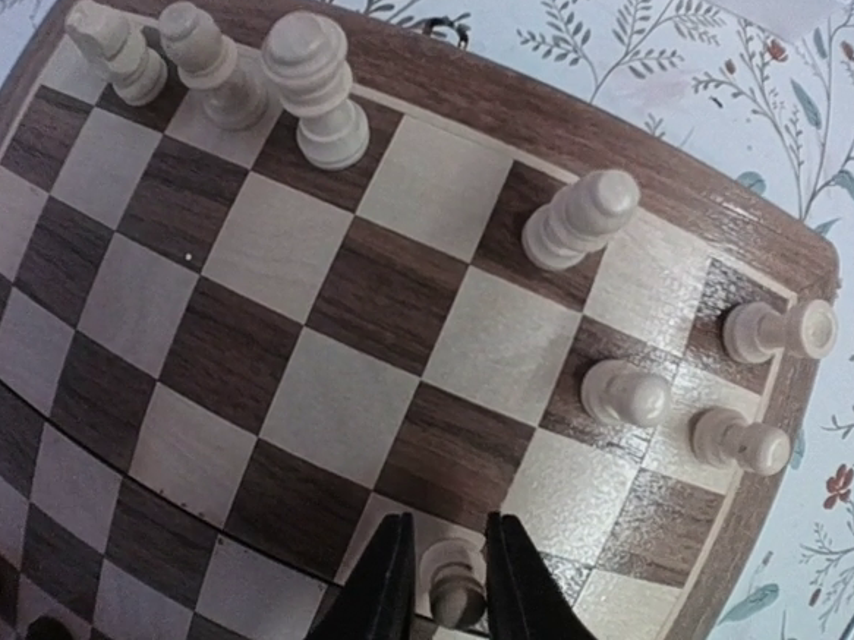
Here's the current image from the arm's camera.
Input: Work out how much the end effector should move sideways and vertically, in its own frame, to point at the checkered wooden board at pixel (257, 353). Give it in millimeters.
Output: Left by 47 mm, then up by 22 mm.
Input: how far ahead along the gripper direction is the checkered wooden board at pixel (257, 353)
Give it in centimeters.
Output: 3.3 cm.
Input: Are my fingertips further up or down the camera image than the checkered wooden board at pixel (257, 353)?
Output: Down.
